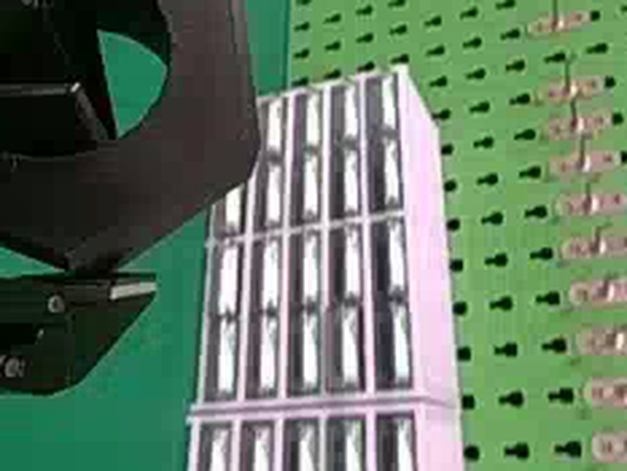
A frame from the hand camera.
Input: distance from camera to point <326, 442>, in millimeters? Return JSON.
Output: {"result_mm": 487}
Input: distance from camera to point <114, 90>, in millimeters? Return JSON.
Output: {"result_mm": 525}
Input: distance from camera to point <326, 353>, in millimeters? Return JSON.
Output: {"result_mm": 514}
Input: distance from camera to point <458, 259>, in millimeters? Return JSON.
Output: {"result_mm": 656}
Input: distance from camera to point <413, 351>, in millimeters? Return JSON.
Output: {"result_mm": 487}
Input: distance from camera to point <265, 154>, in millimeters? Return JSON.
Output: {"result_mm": 618}
